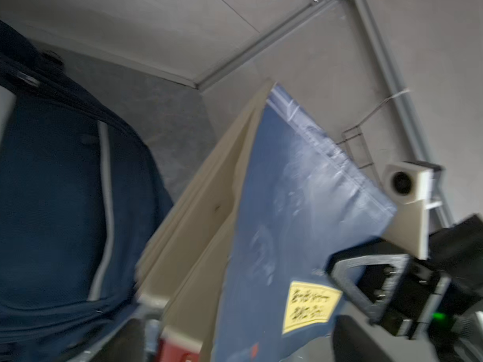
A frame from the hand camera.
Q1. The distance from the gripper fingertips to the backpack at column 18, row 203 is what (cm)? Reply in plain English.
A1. 28.5 cm.

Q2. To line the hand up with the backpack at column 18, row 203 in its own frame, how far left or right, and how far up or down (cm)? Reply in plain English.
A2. It's 22.4 cm to the left and 4.6 cm down.

